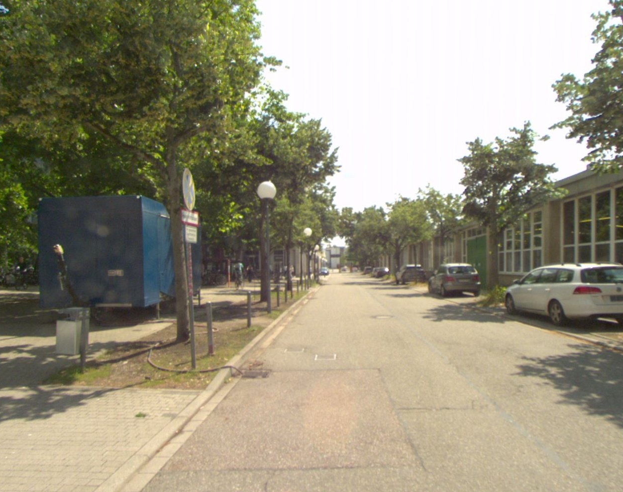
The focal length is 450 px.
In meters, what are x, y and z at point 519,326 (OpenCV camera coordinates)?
(5.56, 2.13, 11.73)

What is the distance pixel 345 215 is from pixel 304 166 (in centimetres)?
2872

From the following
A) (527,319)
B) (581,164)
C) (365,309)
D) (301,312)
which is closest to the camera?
(581,164)

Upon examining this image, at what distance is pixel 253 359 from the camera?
8200 millimetres

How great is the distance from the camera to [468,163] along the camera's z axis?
53.1 ft

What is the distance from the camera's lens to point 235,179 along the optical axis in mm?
15651

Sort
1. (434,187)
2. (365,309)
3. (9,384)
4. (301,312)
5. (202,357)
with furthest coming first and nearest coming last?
(434,187), (365,309), (301,312), (202,357), (9,384)

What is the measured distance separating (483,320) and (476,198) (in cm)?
689

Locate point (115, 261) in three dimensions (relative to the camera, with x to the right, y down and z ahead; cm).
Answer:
(-447, 38, 1058)

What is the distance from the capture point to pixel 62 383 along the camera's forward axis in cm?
619

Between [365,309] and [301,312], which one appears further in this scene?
[365,309]

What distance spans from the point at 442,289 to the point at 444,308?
4922 mm

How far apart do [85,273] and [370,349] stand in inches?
265

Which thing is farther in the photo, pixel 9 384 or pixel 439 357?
pixel 439 357

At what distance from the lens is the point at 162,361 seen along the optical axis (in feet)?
24.4

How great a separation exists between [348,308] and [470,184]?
262 inches

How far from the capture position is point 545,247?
792 inches

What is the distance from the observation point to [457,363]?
7.52 m

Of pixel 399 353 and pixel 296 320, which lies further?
pixel 296 320

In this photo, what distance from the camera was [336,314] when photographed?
50.5 ft

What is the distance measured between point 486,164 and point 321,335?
981cm

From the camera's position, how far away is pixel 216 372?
6.85 m

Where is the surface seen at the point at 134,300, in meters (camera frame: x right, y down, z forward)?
(-4.06, 1.29, 10.54)
